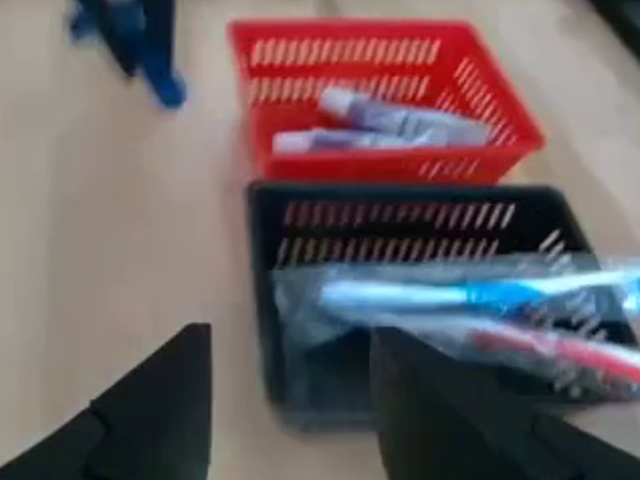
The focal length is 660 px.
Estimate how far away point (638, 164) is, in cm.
42.2
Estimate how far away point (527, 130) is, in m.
0.341
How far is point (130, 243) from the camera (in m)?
0.340
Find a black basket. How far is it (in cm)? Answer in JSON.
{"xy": [317, 224], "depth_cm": 31.5}
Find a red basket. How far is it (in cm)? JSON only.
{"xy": [416, 63], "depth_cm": 40.8}
